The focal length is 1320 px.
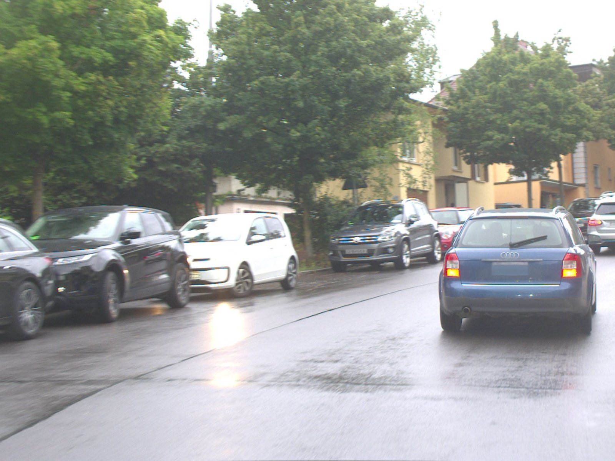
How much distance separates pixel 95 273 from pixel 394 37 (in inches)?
692

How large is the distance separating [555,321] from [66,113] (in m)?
10.2

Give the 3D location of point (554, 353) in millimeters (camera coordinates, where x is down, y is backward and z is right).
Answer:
(1267, -13628, 2561)

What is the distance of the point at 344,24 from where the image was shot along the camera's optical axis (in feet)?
103

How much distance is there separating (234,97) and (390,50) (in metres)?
4.59

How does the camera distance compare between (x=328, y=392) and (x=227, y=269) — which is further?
(x=227, y=269)

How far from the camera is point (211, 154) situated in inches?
1253

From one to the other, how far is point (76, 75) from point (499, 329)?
867 centimetres

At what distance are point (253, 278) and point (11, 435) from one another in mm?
14010

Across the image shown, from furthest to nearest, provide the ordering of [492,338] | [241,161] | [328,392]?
1. [241,161]
2. [492,338]
3. [328,392]

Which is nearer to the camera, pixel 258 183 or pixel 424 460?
pixel 424 460

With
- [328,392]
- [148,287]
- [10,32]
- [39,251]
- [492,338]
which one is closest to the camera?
[328,392]

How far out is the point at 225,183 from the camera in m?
34.8

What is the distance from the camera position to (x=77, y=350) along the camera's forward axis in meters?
14.2

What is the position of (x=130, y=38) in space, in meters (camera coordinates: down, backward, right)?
(-3.19, -22.10, -2.97)

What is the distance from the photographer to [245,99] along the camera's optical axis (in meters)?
32.1

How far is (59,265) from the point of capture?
16398mm

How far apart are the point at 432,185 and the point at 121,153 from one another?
29605mm

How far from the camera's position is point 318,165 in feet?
109

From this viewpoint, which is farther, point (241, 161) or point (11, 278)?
point (241, 161)

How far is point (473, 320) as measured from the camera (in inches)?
565

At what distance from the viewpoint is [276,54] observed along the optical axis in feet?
102

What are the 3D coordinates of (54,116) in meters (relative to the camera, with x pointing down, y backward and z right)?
(-1.78, -20.77, -3.99)
